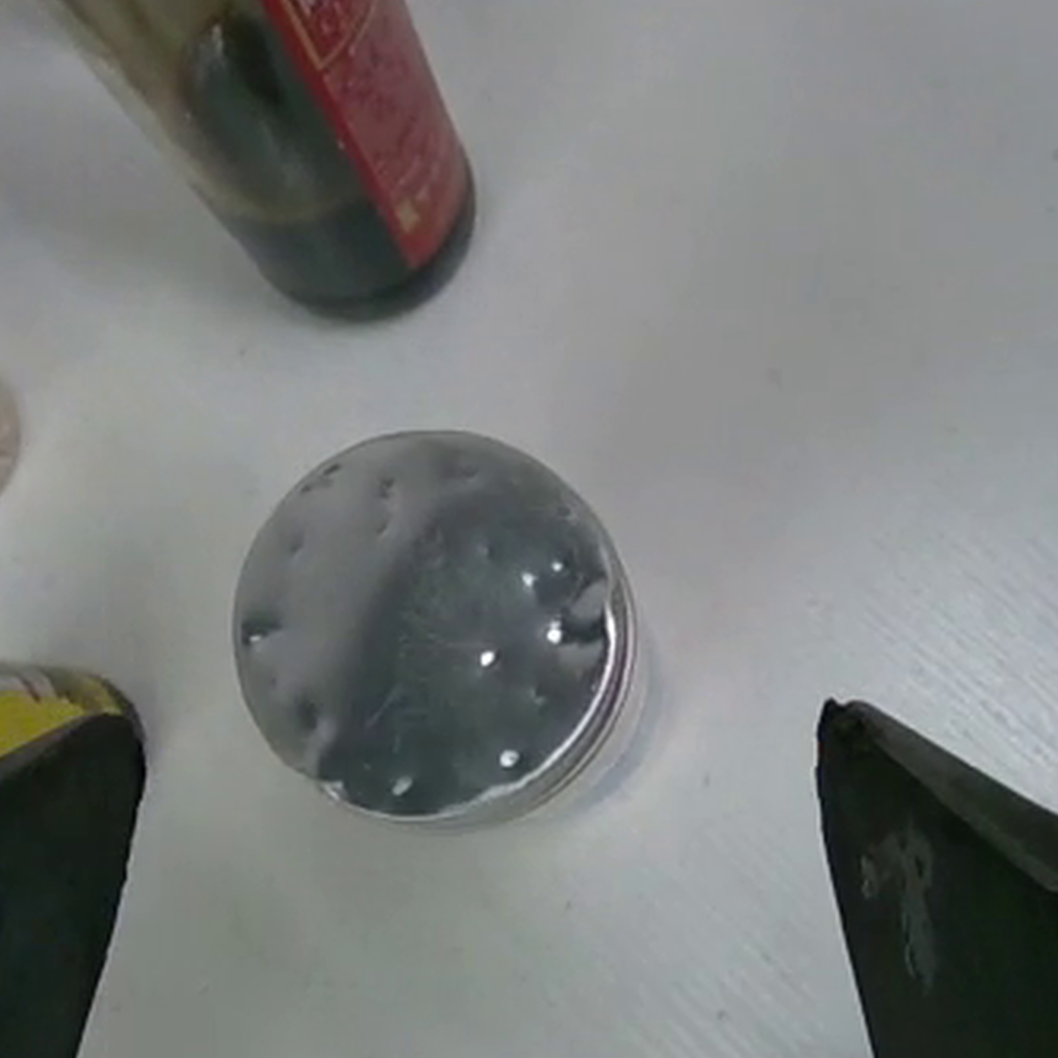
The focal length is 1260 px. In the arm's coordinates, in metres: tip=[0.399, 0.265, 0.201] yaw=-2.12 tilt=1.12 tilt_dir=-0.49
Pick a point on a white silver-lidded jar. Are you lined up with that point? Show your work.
White silver-lidded jar: at (432, 619)
Spot straight below the gripper: (502, 752)
Offset right in the picture ~ -0.010 m
Offset up in the picture ~ 0.018 m
Picture right, in the arm's axes = (cos(yaw), sin(yaw)) = (cos(-2.12), sin(-2.12)) = (-0.522, -0.853)
Picture up, in the arm's axes = (-sin(yaw), cos(yaw)) = (0.853, -0.522)
Move = offset right * picture right + offset up * picture up = -0.010 * (-0.522, -0.853) + 0.018 * (0.853, -0.522) = (0.021, -0.001) m
Goal = tip + move = (0.399, 0.265) + (0.021, -0.001) = (0.420, 0.264) m
Length of the move = sqrt(0.021**2 + (-0.001)**2) = 0.021 m
Lined up (within 0.02 m)? 0.021 >= 0.02, so no
